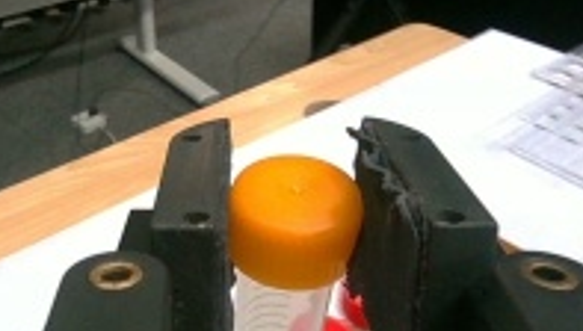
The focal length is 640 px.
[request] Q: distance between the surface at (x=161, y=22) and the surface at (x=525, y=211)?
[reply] Roughly 1.95 metres in a straight line.
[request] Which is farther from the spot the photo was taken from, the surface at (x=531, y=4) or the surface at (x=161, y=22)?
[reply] the surface at (x=161, y=22)
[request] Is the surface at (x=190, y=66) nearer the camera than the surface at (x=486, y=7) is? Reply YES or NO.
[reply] NO
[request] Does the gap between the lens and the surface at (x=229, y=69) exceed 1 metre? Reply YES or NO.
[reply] YES
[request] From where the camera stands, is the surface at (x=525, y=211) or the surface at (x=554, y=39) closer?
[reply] Looks like the surface at (x=525, y=211).
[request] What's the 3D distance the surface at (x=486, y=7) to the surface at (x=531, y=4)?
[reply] Looks like 0.12 metres.
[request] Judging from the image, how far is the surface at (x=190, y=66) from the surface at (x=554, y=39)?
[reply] Roughly 1.11 metres.
